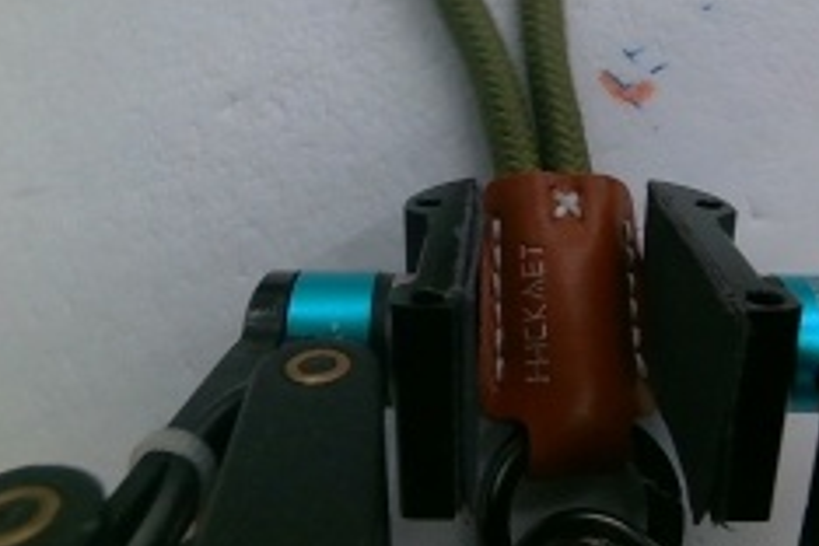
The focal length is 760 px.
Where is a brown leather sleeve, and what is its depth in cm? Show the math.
Pixel: (558, 253)
Edges: (560, 176), (560, 474)
Apparent span = 474 - 176 = 298 px
True span ≈ 3.5 cm
Depth = focal length × true span / apparent span = 760 × 3.5 / 298 = 8.9 cm
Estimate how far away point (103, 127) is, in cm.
11.8
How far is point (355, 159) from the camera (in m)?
0.12
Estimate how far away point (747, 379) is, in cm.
7.1
